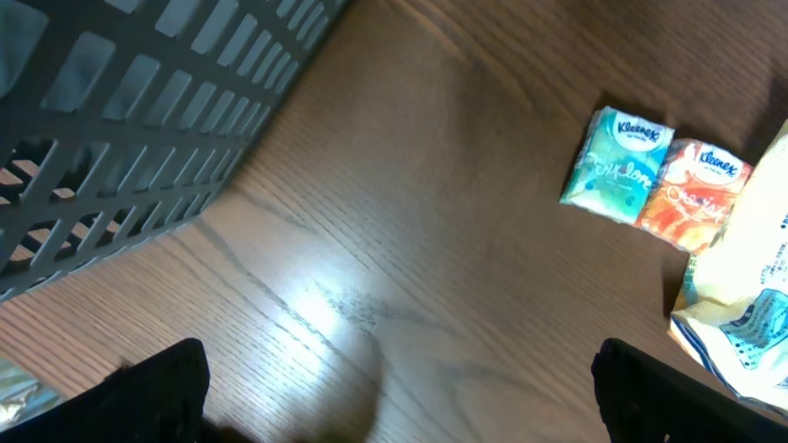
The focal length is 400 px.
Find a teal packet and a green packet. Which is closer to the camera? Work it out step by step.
Teal packet: pixel (628, 142), depth ≈ 28.1 cm
Green packet: pixel (28, 398), depth ≈ 36.7 cm
Comparison: 28.1 < 36.7
Closer: teal packet
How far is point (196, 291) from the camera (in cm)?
34.6
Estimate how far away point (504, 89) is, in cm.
31.2
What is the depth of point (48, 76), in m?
0.107
